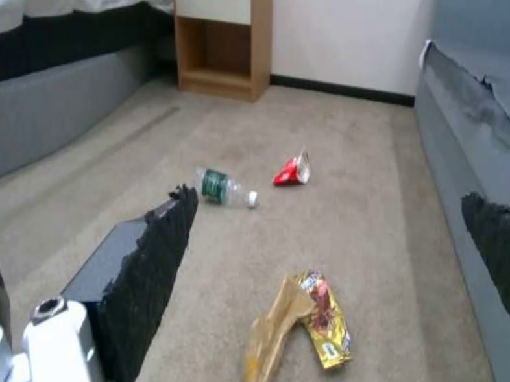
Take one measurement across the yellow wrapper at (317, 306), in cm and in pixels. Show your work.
Physical span ≈ 18.3 cm
Edge pixels: (302, 273), (343, 362)
Apparent span = √((343 − 302)² + (362 − 273)²) = 98 px
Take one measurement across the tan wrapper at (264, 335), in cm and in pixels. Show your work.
Physical span ≈ 5.8 cm
Edge pixels: (251, 328), (282, 346)
Apparent span = √((282 − 251)² + (346 − 328)²) = 36 px
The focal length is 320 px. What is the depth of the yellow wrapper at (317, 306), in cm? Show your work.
Depth = focal length × physical span / apparent span = 320 × 18.3 / 98 = 59.8 cm
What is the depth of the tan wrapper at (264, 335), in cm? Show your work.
Depth = focal length × physical span / apparent span = 320 × 5.8 / 36 = 51.6 cm
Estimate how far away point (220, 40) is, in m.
1.707
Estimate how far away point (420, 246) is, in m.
0.801
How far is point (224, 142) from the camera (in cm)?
117.9
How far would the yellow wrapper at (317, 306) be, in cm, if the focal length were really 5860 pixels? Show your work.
Depth = focal length × physical span / apparent span = 5860 × 18.3 / 98 = 1094.3 cm
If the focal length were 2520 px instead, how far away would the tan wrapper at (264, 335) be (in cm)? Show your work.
Depth = focal length × physical span / apparent span = 2520 × 5.8 / 36 = 406.0 cm
